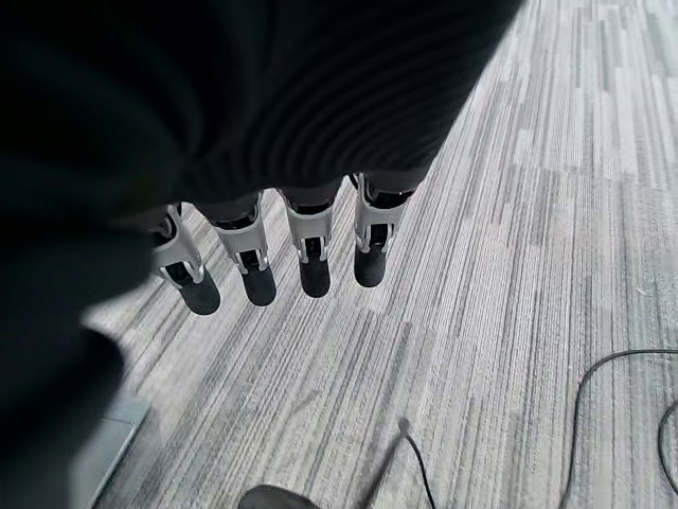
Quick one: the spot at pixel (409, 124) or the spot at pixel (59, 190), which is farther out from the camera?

The spot at pixel (409, 124).

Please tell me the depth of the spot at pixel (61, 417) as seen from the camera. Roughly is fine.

46 millimetres.

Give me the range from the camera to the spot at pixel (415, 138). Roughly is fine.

75 millimetres.

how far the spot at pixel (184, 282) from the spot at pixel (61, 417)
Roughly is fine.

90 millimetres.

